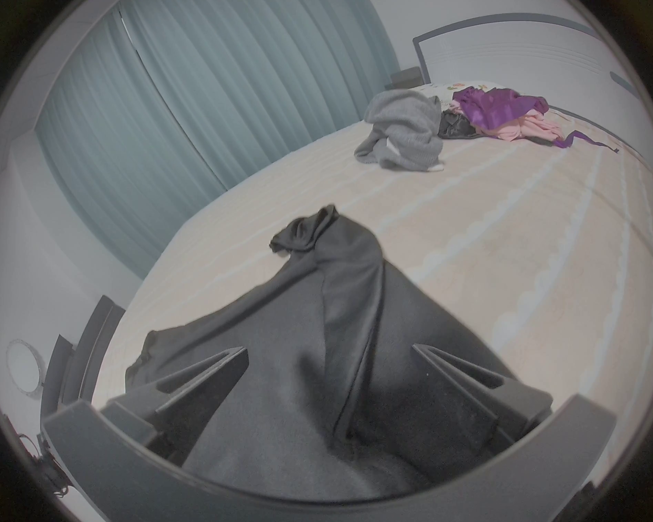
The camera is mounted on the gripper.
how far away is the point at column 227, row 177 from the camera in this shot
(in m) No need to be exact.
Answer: ~1.22 meters
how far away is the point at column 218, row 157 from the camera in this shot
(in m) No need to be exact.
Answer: ~1.10 meters
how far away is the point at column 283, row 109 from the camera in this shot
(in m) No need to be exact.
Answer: ~1.01 meters
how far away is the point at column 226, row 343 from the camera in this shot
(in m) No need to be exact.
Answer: ~0.16 meters
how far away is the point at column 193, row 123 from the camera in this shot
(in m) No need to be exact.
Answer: ~0.89 meters
